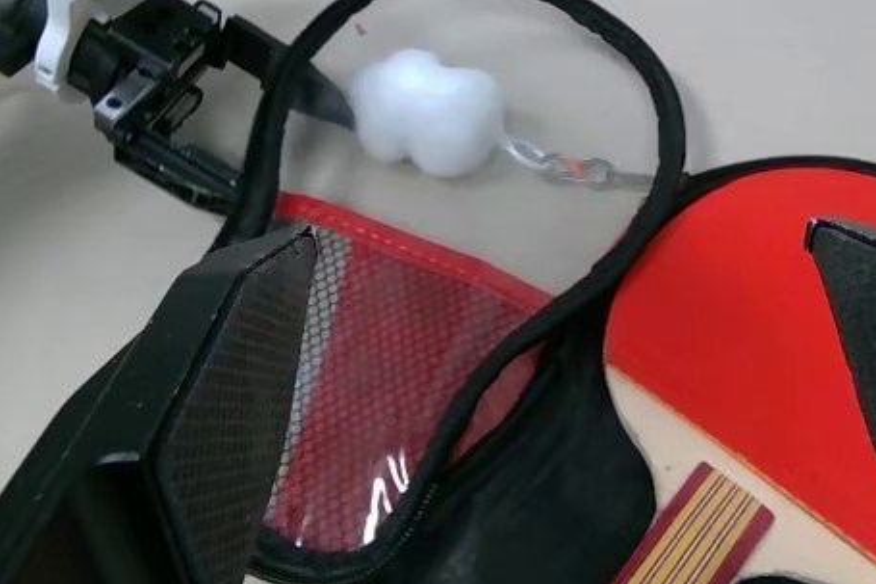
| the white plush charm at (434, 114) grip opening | 4.4 centimetres |
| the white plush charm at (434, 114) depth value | 32.0 centimetres |
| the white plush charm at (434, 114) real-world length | 7.0 centimetres |
